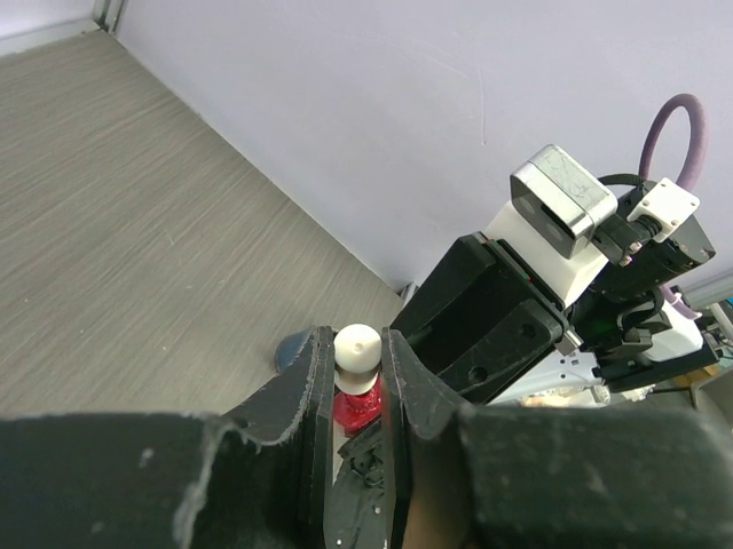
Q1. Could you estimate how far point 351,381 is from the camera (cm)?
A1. Around 13.7 cm

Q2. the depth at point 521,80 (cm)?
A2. Around 63.1 cm

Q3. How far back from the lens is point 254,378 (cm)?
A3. Around 61.5 cm

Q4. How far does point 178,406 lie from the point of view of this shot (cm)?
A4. Around 53.5 cm

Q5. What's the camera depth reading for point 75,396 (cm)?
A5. Around 47.2 cm

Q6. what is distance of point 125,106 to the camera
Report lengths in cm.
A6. Around 68.5 cm

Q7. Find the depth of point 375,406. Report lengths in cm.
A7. Around 21.8 cm

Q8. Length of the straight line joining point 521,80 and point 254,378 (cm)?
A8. Around 55.9 cm

